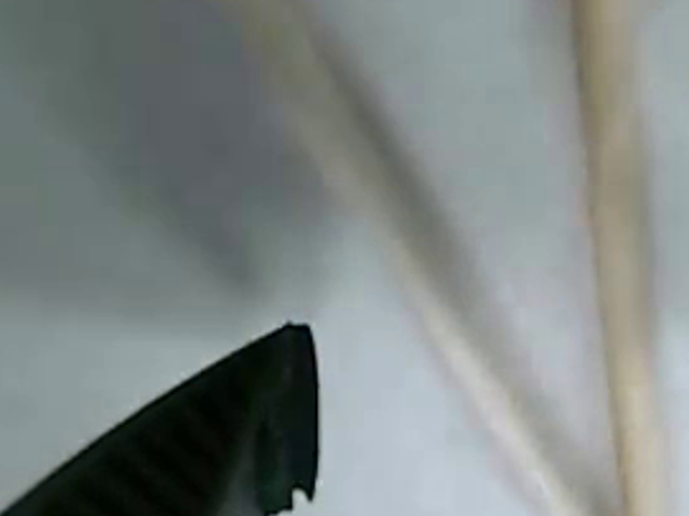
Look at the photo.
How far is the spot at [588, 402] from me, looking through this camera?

13.9 cm

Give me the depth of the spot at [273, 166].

12.7 cm

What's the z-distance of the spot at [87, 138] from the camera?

12.6 cm

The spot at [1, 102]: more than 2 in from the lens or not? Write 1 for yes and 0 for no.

1

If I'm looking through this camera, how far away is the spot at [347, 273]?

13.2 cm

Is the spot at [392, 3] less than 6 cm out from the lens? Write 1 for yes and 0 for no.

0

